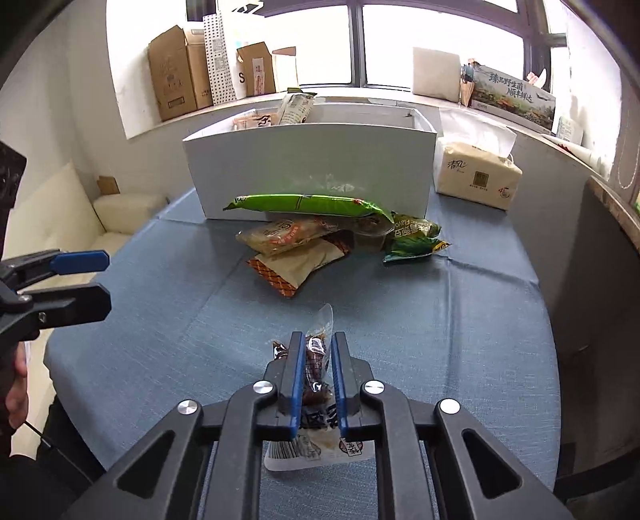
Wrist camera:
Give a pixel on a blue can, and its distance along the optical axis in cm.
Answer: I don't see any blue can in this image.
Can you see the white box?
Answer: Yes
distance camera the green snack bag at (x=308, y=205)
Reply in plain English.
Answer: That's 19.4 centimeters.
